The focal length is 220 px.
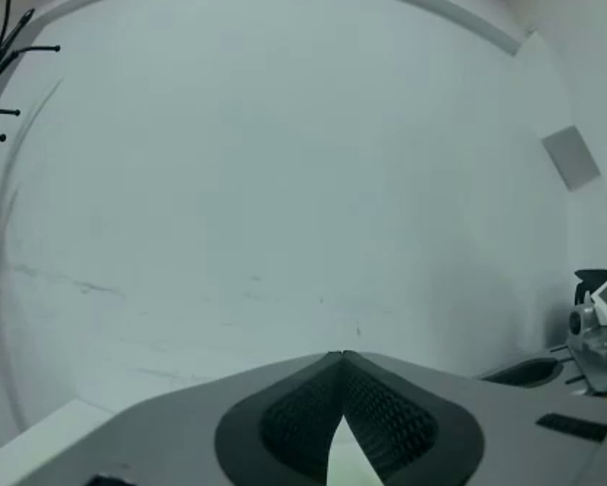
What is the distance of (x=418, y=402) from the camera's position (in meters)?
0.058

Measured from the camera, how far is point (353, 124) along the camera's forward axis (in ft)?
1.473

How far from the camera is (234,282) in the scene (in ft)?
1.340

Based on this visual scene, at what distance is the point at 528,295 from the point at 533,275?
6.5 centimetres

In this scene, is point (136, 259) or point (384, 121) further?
point (384, 121)

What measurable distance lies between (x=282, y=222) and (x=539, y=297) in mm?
773

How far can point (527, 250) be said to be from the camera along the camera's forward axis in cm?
44.5

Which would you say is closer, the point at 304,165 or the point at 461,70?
the point at 304,165

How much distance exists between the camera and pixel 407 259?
0.426 m

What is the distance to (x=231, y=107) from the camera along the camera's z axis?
442 mm

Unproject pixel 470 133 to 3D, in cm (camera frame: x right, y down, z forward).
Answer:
(45.4, -31.0, 46.7)

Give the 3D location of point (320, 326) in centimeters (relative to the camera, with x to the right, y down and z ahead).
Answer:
(2.9, 15.9, 40.7)

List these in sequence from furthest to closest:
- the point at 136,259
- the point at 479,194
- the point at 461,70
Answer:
the point at 461,70, the point at 479,194, the point at 136,259

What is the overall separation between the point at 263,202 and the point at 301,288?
18.0 cm

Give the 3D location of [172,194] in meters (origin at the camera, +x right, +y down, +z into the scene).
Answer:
(-0.265, -0.095, 0.419)

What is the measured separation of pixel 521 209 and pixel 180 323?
0.909m

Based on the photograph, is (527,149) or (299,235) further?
(527,149)

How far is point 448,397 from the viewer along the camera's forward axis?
5.6 centimetres

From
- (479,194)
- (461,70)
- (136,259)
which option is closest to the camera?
(136,259)

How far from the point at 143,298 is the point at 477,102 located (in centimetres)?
101.2

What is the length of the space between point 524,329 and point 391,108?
723 mm

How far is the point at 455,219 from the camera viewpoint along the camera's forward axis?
439mm

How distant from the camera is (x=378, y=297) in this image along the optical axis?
1.366ft
